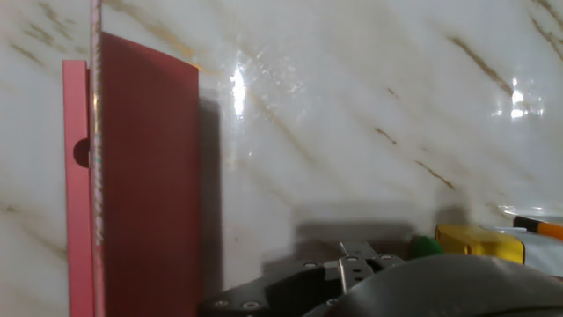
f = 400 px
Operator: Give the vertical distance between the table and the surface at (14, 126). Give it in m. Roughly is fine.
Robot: 0.00 m
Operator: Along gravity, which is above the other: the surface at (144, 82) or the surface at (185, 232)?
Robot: The surface at (144, 82)
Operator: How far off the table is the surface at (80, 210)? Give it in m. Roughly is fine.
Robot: 0.03 m
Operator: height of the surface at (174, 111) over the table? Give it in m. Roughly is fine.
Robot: 0.03 m
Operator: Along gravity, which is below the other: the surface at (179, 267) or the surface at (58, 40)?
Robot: The surface at (58, 40)
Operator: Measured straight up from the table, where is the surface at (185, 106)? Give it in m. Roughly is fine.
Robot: 0.02 m
